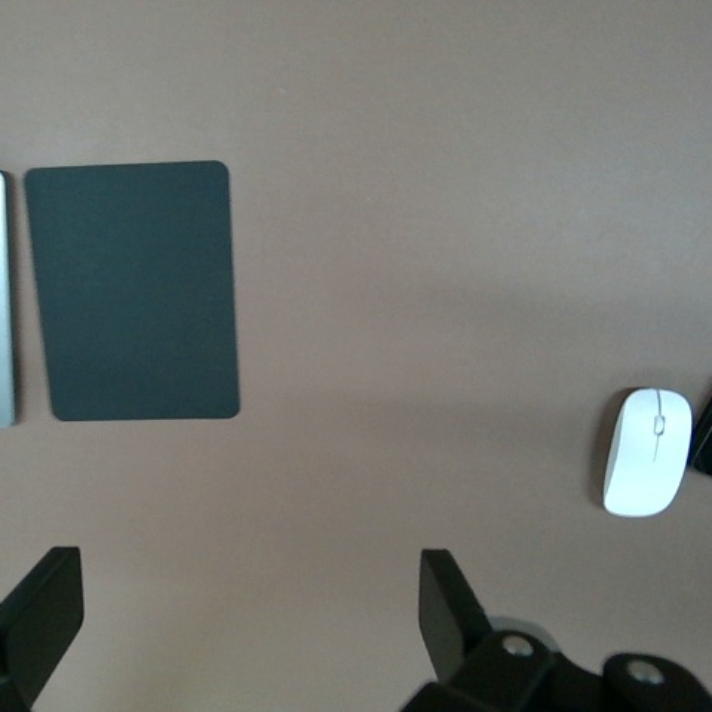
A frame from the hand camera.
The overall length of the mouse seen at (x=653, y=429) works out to 11.0 centimeters.
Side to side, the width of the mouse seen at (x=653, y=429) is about 6.1 centimeters.
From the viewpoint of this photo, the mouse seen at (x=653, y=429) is 46.1 centimeters away.
